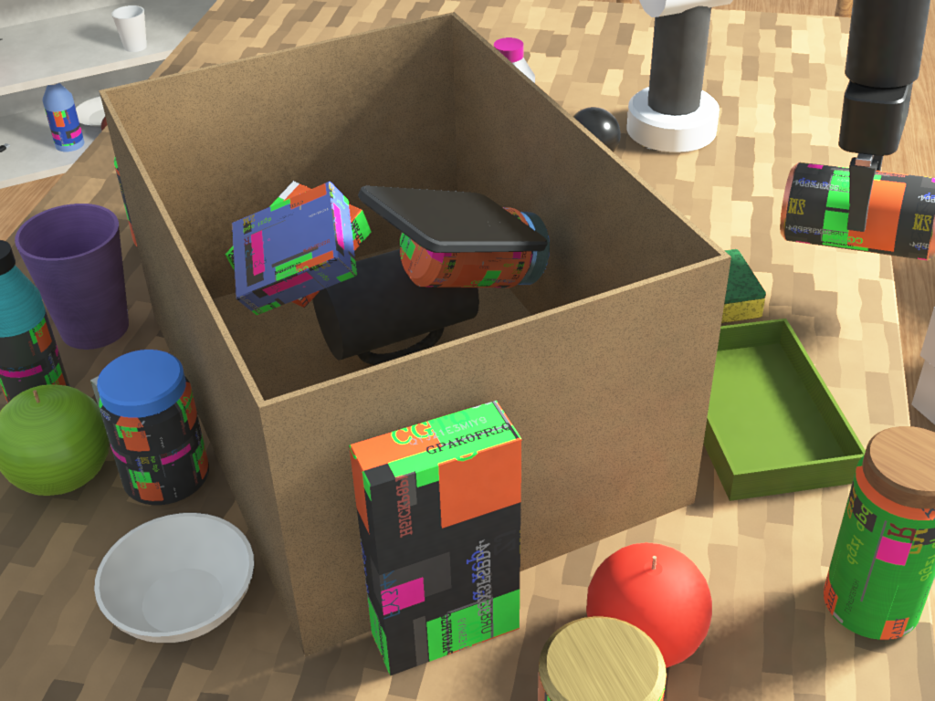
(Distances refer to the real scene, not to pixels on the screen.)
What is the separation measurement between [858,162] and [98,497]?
624mm

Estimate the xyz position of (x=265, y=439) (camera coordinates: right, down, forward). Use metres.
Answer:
(-0.110, 0.048, 0.639)

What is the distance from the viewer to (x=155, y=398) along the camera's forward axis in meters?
0.805

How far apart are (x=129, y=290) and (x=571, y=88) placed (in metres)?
0.565

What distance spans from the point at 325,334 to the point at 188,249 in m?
0.166

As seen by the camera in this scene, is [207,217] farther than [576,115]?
No

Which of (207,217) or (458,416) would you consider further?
(207,217)

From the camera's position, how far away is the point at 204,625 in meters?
0.745

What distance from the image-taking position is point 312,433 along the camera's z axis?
651 mm

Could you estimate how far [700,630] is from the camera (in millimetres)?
720

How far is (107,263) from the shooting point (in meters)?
0.963

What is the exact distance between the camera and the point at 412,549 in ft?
2.249

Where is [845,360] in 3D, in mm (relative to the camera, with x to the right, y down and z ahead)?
(314, 8, 978)

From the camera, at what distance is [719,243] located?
1.110 meters

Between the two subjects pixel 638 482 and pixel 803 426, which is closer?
pixel 638 482

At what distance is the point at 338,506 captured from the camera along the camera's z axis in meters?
0.695

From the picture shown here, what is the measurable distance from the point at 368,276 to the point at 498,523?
0.888 feet
